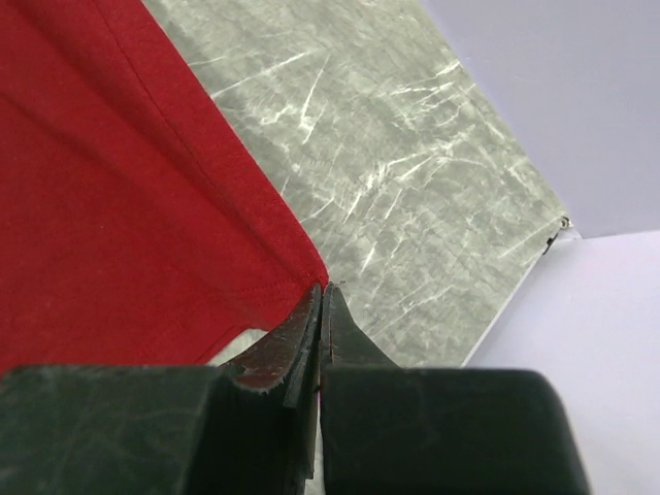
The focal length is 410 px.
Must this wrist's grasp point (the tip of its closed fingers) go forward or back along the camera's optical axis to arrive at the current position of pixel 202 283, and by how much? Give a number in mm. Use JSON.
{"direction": "forward", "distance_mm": 78}

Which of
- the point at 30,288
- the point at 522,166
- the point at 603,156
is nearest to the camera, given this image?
the point at 30,288

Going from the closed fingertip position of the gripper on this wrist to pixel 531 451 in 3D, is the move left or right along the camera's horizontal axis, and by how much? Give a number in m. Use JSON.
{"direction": "right", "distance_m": 0.020}

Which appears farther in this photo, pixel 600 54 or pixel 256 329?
pixel 600 54

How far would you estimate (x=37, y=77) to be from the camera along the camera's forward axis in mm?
202

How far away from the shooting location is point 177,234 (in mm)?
220

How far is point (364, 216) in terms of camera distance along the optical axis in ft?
0.920

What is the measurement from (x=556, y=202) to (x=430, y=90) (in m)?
0.154

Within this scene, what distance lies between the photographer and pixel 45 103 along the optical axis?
0.204 meters

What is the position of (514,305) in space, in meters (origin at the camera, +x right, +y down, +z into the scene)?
(0.154, 0.053, 0.353)

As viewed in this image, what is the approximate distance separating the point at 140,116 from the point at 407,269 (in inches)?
7.57

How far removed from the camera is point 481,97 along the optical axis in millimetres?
331

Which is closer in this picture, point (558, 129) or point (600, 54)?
point (600, 54)

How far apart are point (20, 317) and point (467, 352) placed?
0.923ft

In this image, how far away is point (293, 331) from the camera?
0.100 m

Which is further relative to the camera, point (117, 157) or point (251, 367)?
point (117, 157)

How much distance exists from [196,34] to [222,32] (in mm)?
16

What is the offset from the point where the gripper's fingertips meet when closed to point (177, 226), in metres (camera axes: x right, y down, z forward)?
(-0.081, -0.029, 0.069)

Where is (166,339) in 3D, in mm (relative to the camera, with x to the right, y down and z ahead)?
(-94, 52, 222)

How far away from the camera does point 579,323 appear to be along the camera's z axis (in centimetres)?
30.0

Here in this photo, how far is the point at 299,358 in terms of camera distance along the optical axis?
0.275ft

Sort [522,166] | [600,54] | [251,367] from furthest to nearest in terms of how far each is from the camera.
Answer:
[522,166], [600,54], [251,367]

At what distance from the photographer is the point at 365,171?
0.930 feet

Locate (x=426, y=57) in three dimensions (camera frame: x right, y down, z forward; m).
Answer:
(0.068, -0.145, 0.312)

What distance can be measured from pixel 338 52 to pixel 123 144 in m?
0.156

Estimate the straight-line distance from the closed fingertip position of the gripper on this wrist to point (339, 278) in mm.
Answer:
121

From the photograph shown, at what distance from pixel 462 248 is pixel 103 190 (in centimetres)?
24.3
